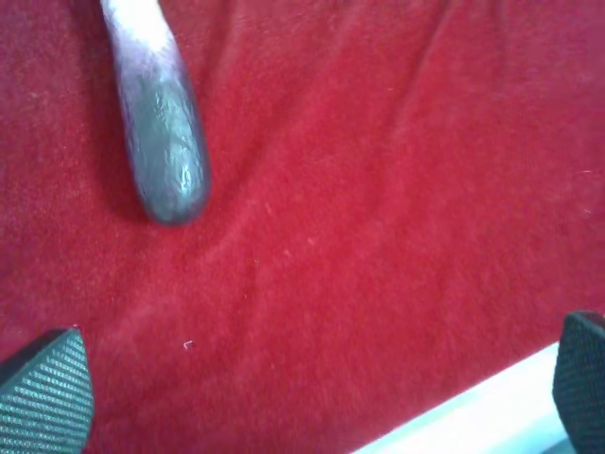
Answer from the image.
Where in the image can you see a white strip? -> (473,416)
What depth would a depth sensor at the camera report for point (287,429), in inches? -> 14.5 inches
